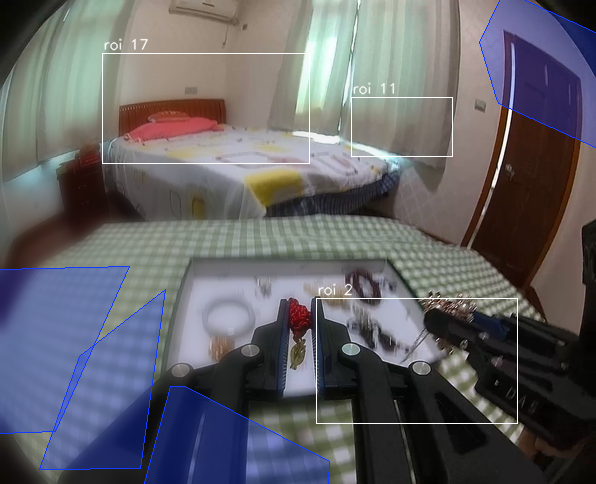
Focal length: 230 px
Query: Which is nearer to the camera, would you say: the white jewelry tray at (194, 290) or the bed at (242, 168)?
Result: The white jewelry tray, it seems.
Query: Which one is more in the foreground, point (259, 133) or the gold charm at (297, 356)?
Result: the gold charm at (297, 356)
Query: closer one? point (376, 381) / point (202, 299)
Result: Point (376, 381) is nearer.
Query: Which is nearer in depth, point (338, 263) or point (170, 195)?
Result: Point (338, 263) is closer to the camera.
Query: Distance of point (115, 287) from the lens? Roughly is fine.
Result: The depth is 28 cm.
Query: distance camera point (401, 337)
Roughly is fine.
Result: Looks like 28 cm.
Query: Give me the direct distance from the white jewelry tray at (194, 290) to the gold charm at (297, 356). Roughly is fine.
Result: approx 25 cm
